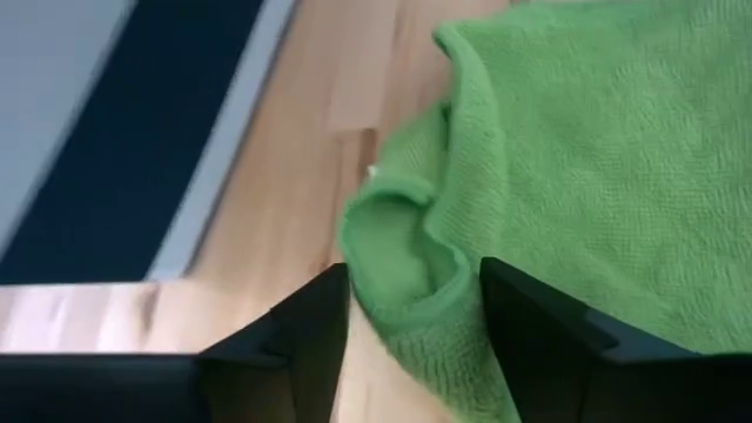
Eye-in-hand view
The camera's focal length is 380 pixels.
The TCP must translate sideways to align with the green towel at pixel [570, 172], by 5.9 centimetres to the right.
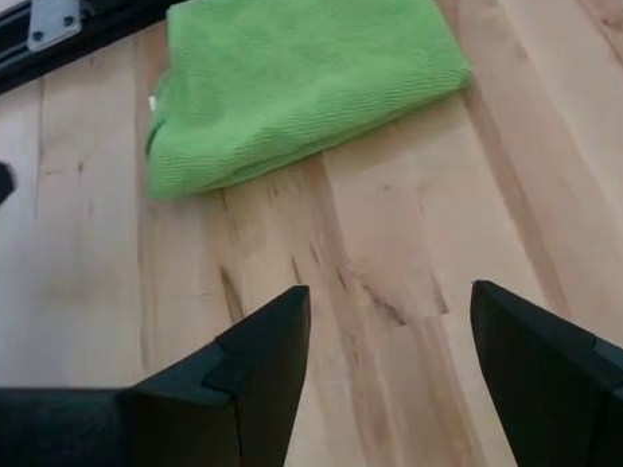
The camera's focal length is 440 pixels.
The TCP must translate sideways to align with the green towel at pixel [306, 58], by 4.3 centimetres to the left.
